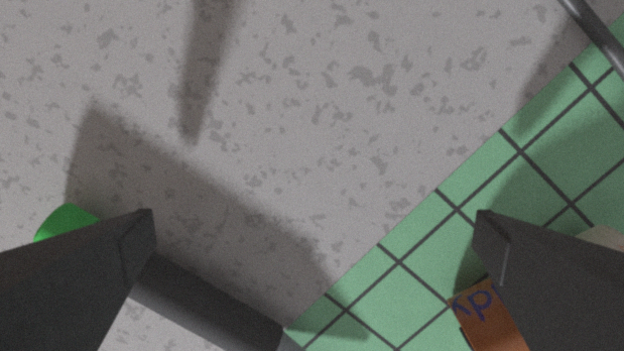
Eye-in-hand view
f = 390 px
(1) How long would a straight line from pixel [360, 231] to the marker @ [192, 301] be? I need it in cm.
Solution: 6.6 centimetres.
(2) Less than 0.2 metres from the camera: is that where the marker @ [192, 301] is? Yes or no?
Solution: Yes.
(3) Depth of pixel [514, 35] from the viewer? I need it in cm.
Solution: 12.7 centimetres.
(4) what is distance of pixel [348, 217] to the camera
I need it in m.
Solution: 0.146 metres.
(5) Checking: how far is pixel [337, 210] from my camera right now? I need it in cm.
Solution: 14.6 centimetres.
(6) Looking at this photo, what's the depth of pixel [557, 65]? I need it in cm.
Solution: 13.0 centimetres.
